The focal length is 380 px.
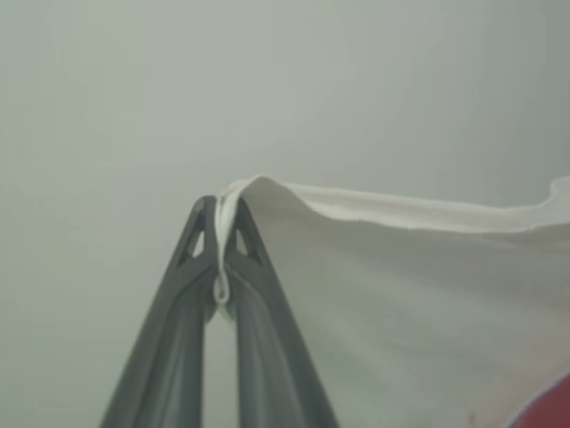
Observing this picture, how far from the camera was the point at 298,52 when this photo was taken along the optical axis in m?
0.471

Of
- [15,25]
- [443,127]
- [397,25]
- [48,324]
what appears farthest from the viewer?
[443,127]

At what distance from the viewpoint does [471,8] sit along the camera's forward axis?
51.8 centimetres

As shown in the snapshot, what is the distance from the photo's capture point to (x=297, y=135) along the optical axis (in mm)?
495

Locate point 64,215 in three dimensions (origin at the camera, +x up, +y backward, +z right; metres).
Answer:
(-0.003, -0.433, -0.270)

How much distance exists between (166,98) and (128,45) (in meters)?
0.076

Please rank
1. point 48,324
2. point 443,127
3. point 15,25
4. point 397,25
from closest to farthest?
1. point 15,25
2. point 48,324
3. point 397,25
4. point 443,127

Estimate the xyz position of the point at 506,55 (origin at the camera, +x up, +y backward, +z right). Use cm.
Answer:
(22.2, -54.5, 31.0)

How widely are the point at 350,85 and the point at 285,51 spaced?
98 mm

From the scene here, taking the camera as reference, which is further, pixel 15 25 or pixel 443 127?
pixel 443 127

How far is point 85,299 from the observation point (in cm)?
45.6

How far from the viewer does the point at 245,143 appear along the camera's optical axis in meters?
0.481

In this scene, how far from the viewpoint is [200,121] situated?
0.454 m

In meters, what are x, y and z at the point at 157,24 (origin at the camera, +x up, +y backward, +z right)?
(0.227, -0.417, -0.151)

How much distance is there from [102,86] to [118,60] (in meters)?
0.037

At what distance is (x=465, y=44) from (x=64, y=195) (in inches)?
22.22

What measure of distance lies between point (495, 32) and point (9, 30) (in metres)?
0.629

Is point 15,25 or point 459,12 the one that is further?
point 459,12

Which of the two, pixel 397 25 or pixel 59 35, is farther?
pixel 397 25

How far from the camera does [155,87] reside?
43.1 centimetres

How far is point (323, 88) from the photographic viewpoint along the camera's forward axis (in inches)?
19.26

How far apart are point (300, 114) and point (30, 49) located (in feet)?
1.101

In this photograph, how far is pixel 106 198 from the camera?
0.445 metres
